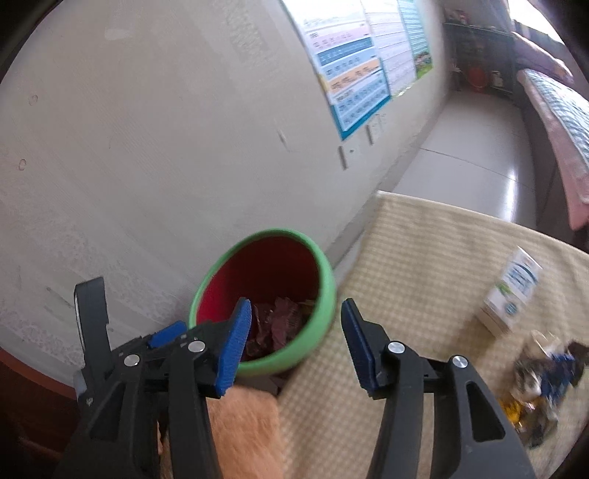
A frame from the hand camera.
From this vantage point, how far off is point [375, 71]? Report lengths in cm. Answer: 59.5 centimetres
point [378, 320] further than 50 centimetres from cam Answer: no
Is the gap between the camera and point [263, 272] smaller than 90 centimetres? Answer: yes
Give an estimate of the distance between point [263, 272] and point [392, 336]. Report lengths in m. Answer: 0.285 metres
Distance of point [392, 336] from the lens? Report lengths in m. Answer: 0.243 metres
